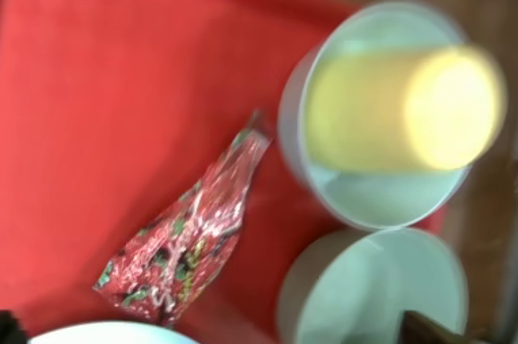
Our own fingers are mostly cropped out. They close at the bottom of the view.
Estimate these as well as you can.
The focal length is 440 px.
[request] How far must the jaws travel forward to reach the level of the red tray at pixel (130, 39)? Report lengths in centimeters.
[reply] 17.3
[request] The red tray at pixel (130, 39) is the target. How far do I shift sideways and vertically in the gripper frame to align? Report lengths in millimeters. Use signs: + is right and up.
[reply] (-43, 35)
